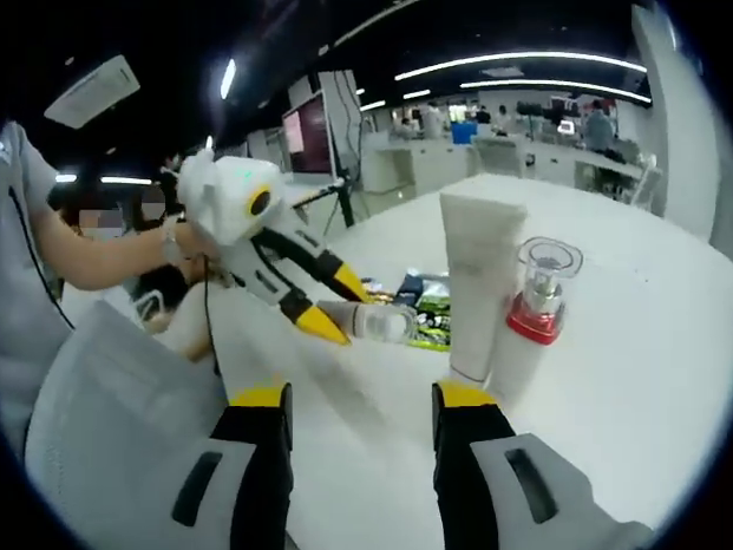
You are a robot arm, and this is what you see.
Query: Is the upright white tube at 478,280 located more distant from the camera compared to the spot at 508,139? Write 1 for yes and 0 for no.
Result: 0
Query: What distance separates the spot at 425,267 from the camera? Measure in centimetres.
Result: Approximately 43.8 centimetres
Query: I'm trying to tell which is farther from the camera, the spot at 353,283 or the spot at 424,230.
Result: The spot at 424,230
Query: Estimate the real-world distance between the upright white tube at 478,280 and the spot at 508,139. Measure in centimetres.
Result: Approximately 193.1 centimetres
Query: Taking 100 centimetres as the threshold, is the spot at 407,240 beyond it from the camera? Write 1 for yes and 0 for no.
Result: 0
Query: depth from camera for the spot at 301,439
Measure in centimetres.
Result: Approximately 20.9 centimetres
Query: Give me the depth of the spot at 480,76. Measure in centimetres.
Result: Approximately 333.7 centimetres
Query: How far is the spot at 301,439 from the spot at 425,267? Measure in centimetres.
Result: Approximately 33.9 centimetres
